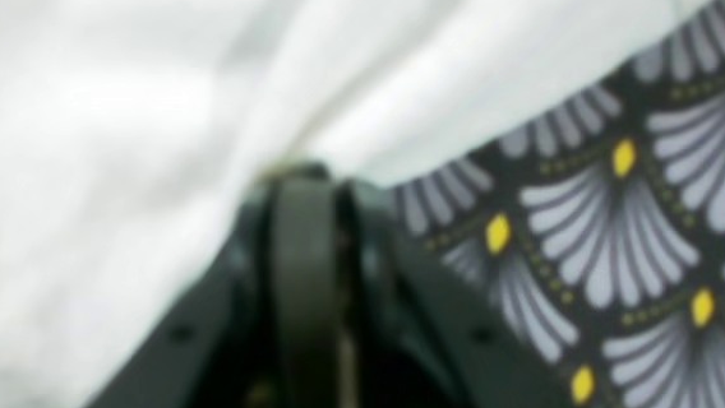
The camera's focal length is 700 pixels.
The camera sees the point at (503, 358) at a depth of 0.078 meters.
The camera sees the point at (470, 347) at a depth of 0.079 meters.
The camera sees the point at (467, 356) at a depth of 0.078 meters.
